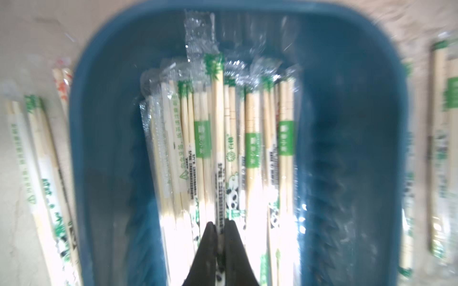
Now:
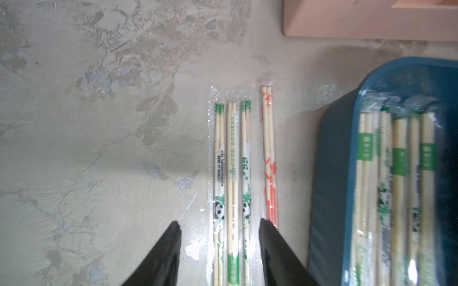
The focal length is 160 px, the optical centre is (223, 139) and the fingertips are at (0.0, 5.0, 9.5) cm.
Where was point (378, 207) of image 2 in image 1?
[225, 213]
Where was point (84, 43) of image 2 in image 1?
out of view
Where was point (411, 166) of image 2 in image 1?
[265, 154]
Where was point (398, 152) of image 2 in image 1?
[249, 138]
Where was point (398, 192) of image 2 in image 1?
[251, 188]
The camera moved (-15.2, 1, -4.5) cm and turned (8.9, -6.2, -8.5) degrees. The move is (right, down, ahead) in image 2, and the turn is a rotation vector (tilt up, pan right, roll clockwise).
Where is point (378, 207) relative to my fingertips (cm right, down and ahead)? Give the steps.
In image 1: (225, 213)
Lens distortion: small
With the camera's turn undone = (225, 213) rotated by (-8.9, 6.2, 8.5) degrees = (229, 247)
Parallax in x = 229 - 378 = -149 px
Pixels from centre = 229 - 223 = 6 px
Depth = (focal length * move right - pixels from centre * move ahead) / parallax = (160 * (-15.2) - 6 * (-4.5)) / (-149) = (-2432 - (-27)) / (-149) = -2405 / (-149) = 16.1 cm
Right of the camera ~ 15.7 cm
Down from the camera ~ 6.5 cm
Offset = (right, down, depth) - fingertips = (15.7, 6.5, 16.1) - (0.0, 5.0, 9.5) = (15.7, 1.5, 6.6) cm
Between the fingers? no
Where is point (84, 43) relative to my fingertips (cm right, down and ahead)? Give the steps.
In image 1: out of view, so can't triangulate
Estimated depth ~ 18.8 cm
Right of the camera ~ -16.3 cm
Down from the camera ~ -10.6 cm
Offset = (right, down, depth) - fingertips = (-16.3, -10.6, 18.8) - (0.0, 5.0, 9.5) = (-16.3, -15.6, 9.3) cm
Between the fingers? no
